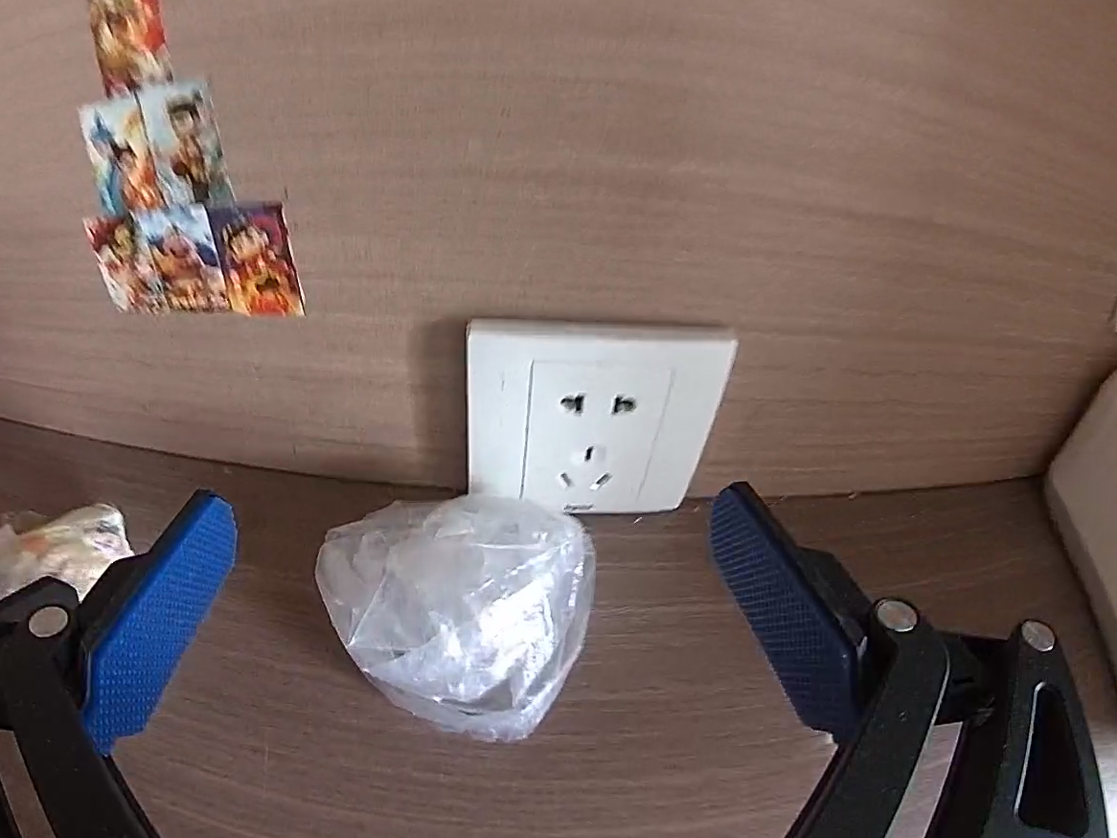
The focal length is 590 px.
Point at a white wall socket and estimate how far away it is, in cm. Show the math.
Location: (581, 420)
Edge pixels: (468, 413), (711, 424)
Span in the image = √((711 − 468)² + (424 − 413)²) = 243 px
Physical span ≈ 8.3 cm
Distance from the camera = focal length × physical span ÷ span in the image = 590 × 8.3 ÷ 243 = 20.2 cm
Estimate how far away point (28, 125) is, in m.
0.155
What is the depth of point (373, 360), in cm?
19.9
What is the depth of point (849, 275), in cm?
15.8
